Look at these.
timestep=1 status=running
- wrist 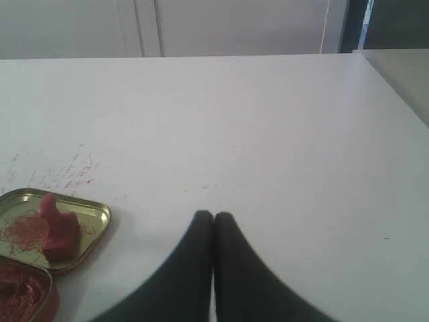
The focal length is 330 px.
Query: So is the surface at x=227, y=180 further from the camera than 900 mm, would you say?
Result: No
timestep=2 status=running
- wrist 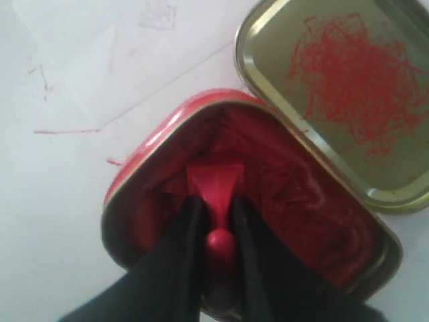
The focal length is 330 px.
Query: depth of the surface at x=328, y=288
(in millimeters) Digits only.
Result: 72
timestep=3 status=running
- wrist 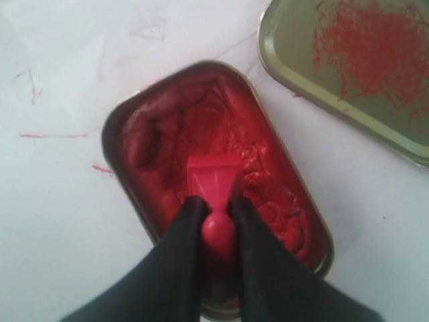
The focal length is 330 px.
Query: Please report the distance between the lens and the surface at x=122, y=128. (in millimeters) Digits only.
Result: 173
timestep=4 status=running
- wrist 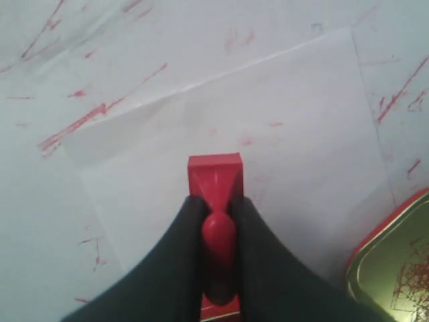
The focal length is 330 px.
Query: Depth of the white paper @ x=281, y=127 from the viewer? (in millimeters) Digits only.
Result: 159
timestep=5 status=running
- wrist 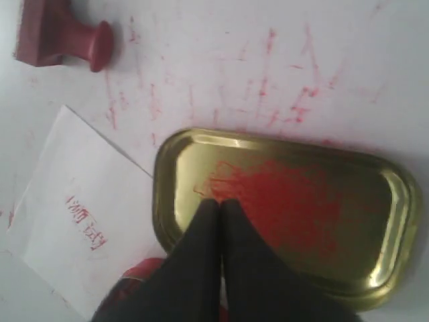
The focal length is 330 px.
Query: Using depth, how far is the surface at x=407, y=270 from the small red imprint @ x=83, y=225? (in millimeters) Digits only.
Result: 191
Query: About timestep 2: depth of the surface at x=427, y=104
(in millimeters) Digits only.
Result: 174
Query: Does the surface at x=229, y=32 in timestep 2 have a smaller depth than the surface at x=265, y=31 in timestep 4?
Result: No
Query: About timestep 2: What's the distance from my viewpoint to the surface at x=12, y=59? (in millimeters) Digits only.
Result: 188
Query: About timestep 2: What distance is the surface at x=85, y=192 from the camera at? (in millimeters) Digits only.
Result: 191
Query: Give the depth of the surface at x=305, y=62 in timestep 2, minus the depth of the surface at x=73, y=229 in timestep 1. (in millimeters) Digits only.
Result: -150
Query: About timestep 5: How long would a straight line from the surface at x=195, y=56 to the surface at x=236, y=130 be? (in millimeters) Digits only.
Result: 44
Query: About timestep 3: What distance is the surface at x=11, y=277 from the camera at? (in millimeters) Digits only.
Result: 193
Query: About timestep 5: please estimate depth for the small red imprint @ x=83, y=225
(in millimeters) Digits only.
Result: 225
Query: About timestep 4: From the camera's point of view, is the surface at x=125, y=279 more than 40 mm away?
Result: Yes
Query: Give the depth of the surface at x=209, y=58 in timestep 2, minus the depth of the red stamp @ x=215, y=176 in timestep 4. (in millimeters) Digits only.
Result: 71
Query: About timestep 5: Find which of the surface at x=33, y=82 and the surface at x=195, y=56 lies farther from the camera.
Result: surface at x=33, y=82
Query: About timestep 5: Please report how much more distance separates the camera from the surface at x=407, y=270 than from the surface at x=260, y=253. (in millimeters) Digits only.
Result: 71
